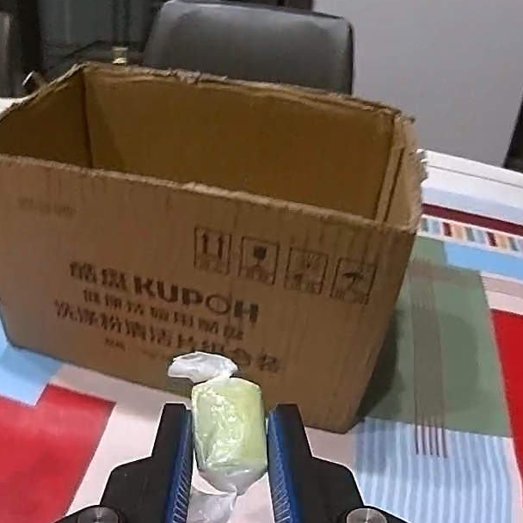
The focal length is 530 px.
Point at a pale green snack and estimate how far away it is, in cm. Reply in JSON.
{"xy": [228, 408], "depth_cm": 12.1}
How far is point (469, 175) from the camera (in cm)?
59.9
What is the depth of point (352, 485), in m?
0.09
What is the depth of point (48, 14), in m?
1.49
